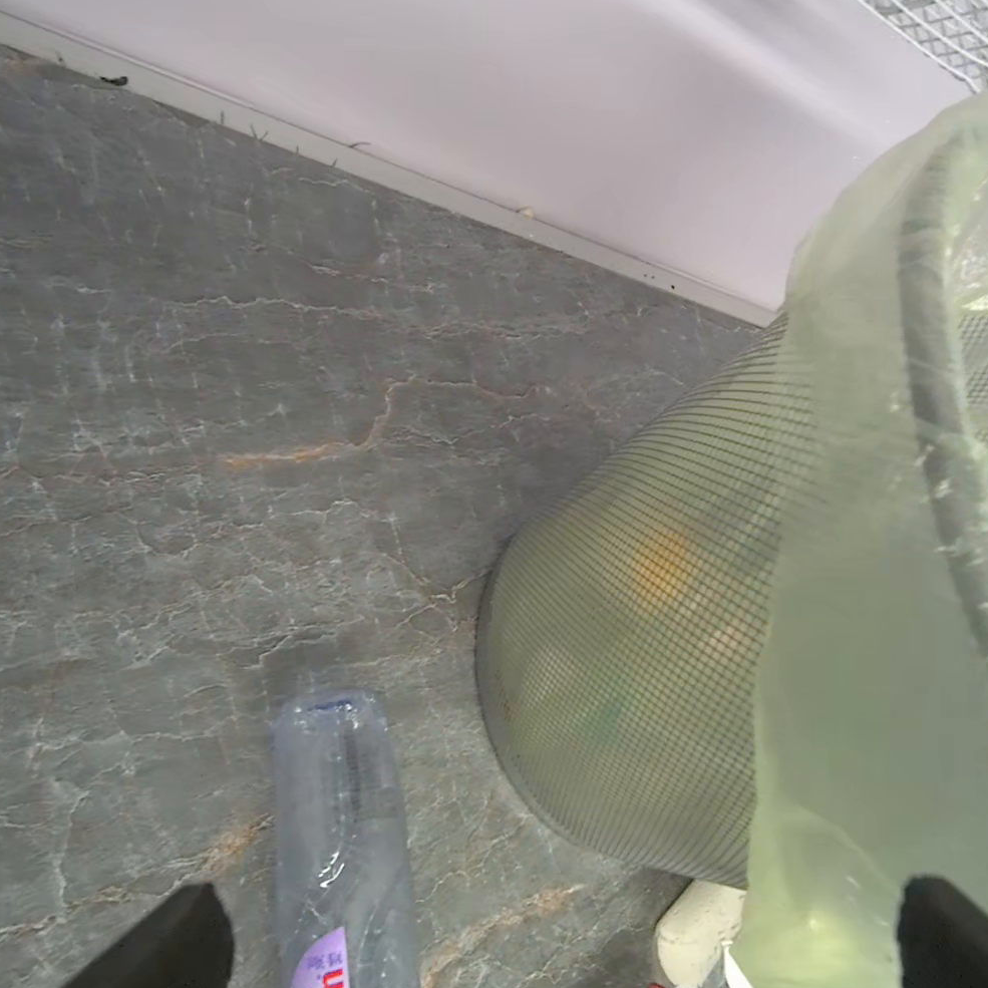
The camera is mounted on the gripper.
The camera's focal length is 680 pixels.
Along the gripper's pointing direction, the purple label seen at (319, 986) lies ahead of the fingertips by 0.10 m.
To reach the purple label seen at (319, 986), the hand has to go left.
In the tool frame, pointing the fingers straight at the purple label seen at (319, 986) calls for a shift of 0.09 m to the left and 0.17 m down.
